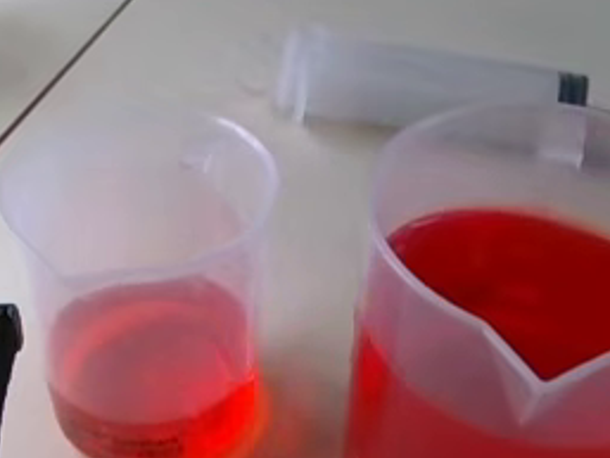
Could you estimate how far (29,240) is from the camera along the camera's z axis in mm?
257

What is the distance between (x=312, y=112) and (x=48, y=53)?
137 mm

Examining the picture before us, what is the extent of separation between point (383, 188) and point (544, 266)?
5.6 cm

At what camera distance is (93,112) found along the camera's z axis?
0.42 metres

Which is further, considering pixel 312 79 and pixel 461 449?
pixel 312 79

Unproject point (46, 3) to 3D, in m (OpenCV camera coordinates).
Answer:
(-0.138, -0.120, 0.496)

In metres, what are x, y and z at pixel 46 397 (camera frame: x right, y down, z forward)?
(-0.082, 0.054, 0.292)

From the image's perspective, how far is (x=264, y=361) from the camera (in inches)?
12.17

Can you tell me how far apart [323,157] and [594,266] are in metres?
0.16

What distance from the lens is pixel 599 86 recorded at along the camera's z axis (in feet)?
1.51

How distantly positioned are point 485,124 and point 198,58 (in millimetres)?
235

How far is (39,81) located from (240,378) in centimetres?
23.0

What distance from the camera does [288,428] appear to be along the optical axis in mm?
289

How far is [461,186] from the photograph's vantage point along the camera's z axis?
0.856 feet

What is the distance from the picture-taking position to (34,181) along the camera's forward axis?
262 millimetres

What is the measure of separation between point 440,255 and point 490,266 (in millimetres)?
16

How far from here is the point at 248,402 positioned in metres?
0.28

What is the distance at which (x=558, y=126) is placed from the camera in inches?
9.99

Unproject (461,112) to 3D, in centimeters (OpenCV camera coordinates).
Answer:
(4.1, -3.0, 25.1)
